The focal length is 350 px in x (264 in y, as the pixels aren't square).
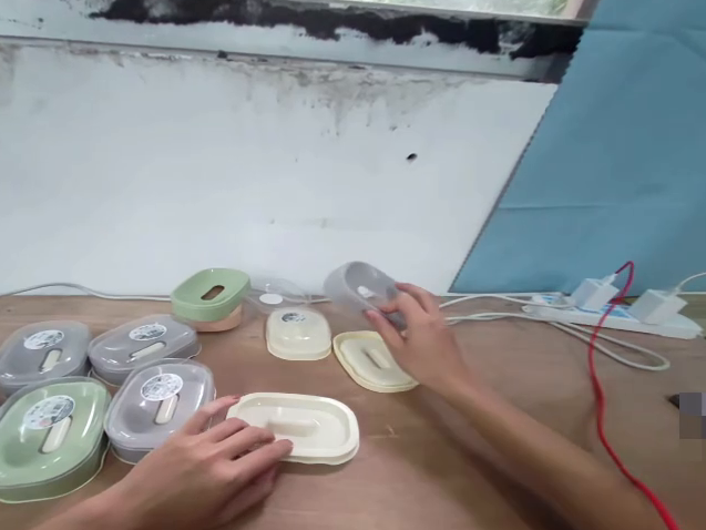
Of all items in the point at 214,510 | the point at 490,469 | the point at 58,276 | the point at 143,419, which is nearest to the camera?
the point at 214,510

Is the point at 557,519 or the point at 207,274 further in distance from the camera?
the point at 207,274

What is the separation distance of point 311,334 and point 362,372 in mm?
99

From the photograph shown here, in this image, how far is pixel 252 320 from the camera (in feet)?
1.715

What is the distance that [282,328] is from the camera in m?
0.481

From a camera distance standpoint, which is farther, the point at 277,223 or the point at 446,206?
the point at 446,206

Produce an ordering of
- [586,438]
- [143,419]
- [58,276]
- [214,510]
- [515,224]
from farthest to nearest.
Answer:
[515,224] > [58,276] > [586,438] > [143,419] > [214,510]

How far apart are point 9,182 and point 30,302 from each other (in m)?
0.246

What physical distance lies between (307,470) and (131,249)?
47.9cm

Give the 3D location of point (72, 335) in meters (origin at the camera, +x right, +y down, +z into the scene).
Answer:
(-0.352, 0.112, 0.368)

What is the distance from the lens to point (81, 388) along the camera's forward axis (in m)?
0.280

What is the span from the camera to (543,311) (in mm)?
695

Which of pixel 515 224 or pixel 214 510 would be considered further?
pixel 515 224

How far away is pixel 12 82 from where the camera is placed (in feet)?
1.260

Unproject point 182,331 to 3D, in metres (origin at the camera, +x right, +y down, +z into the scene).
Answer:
(-0.220, 0.112, 0.413)

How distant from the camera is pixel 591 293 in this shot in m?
0.696

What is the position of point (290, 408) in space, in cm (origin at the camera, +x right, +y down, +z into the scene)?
(-6.2, 19.7, 33.5)

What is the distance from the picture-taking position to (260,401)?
0.332 meters

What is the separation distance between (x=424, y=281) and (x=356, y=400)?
39.0cm

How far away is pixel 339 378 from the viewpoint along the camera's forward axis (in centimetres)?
42.1

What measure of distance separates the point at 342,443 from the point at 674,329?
0.654 meters

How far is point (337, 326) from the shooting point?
0.635m

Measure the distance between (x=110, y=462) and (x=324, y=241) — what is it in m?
0.484
